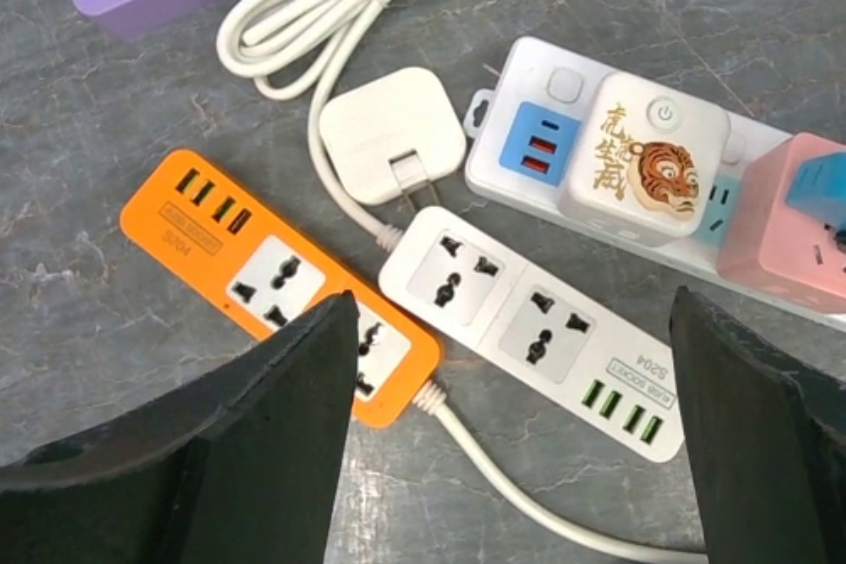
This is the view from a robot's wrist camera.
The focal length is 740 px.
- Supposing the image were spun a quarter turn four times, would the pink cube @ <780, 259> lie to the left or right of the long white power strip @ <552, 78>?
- Right
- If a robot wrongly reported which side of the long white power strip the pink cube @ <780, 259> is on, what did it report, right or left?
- Left
